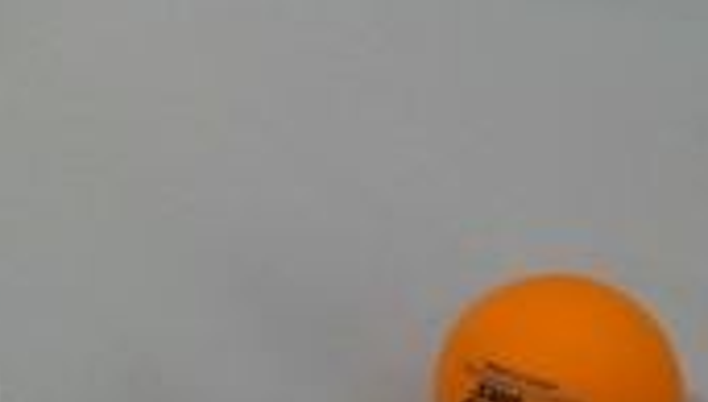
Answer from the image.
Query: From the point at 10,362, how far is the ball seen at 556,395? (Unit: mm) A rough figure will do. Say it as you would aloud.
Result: one hundred twelve millimetres
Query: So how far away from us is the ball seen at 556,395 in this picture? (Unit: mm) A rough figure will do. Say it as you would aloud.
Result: one hundred twenty-seven millimetres
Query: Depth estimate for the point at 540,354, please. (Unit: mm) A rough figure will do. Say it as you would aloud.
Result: one hundred thirty-one millimetres
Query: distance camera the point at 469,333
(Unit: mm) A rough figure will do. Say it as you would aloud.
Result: one hundred thirty-nine millimetres
